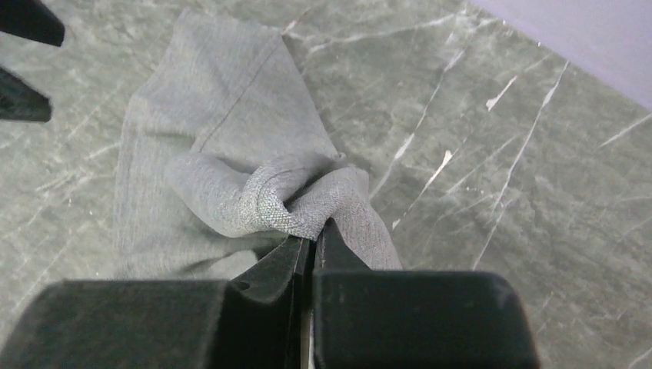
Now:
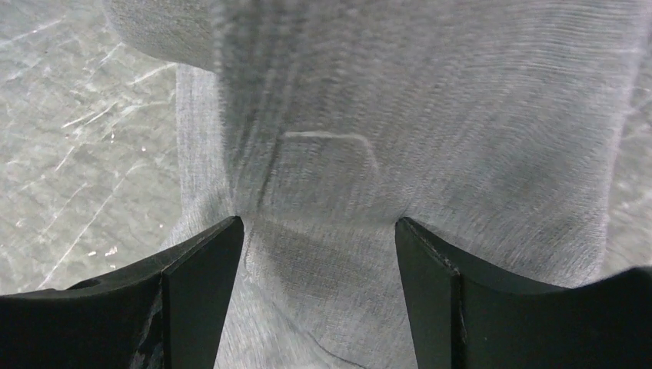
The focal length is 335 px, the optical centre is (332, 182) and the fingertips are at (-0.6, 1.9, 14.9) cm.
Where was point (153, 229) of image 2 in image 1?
[91, 275]
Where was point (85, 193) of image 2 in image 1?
[47, 244]
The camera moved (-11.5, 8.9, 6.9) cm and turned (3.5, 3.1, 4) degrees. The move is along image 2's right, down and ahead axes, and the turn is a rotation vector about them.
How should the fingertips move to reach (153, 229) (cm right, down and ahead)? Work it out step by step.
Match in image 1: (91, 275)
Lens distortion: small
With the camera's turn undone = (91, 275) rotated by (-3.5, -3.1, -4) degrees = (65, 320)
Disparity in y = 320 - 229 = 91 px
Pixels from centre = 320 - 182 = 138 px
Depth = (focal length * move down - pixels from centre * move ahead) / disparity = (335 * 8.9 - 138 * 6.9) / 91 = (2981.5 - 952.2) / 91 = 2029.3 / 91 = 22.3 cm
Right of the camera = (x - centre x) * depth / focal length = (153 - 332) * 22.3 / 335 = -11.9 cm
Down from the camera = (y - centre y) * depth / focal length = (229 - 182) * 22.3 / 335 = 3.1 cm
From the fingertips = (right, down, depth) - fingertips = (-11.9, 3.1, 22.3) - (-0.6, 1.9, 14.9) = (-11.3, 1.2, 7.4) cm
Between the fingers? no
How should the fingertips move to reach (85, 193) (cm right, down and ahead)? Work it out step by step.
Match in image 1: (47, 244)
Lens distortion: small
With the camera's turn undone = (47, 244) rotated by (-3.5, -3.1, -4) degrees = (16, 291)
Disparity in y = 291 - 193 = 98 px
Pixels from centre = 291 - 182 = 109 px
Depth = (focal length * move down - pixels from centre * move ahead) / disparity = (335 * 8.9 - 109 * 6.9) / 98 = (2981.5 - 752.1) / 98 = 2229.4 / 98 = 22.7 cm
Right of the camera ≈ -16.9 cm
Down from the camera ≈ 0.7 cm
From the fingertips = (right, down, depth) - fingertips = (-16.9, 0.7, 22.7) - (-0.6, 1.9, 14.9) = (-16.3, -1.2, 7.8) cm
Between the fingers? no
